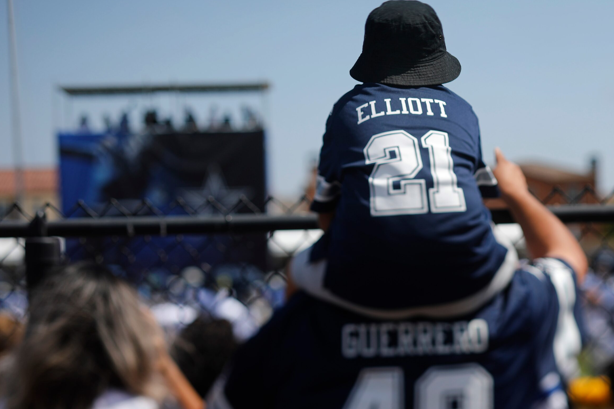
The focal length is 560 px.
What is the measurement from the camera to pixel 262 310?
7796mm

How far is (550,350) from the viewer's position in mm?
1320

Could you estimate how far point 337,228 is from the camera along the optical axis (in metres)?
1.20

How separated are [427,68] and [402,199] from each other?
374 mm

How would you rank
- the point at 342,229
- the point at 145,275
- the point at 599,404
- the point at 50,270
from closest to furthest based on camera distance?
the point at 342,229, the point at 50,270, the point at 145,275, the point at 599,404

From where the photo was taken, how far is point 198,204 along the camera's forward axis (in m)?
10.6

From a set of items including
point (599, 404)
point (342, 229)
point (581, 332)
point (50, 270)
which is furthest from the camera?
point (599, 404)

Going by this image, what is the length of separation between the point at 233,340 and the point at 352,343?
0.92m

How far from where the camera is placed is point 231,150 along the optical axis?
10834 millimetres

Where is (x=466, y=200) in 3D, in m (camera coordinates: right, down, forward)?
(0.34, -0.01, 1.17)

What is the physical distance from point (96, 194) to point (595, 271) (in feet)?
29.8

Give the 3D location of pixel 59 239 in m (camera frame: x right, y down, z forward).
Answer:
(-0.86, 0.12, 1.97)

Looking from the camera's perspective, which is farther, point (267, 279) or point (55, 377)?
point (267, 279)

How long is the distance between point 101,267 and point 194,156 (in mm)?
9442

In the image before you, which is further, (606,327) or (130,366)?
(606,327)

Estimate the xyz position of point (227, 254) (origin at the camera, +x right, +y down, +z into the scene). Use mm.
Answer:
(-370, 236, 2620)

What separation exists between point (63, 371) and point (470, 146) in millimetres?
1138

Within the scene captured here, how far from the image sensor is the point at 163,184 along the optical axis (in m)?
10.8

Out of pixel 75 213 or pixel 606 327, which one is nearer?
pixel 606 327

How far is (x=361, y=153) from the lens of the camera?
3.98ft

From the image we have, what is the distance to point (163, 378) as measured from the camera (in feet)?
5.06

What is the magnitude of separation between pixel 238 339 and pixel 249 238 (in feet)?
8.89

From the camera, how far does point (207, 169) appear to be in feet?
35.5
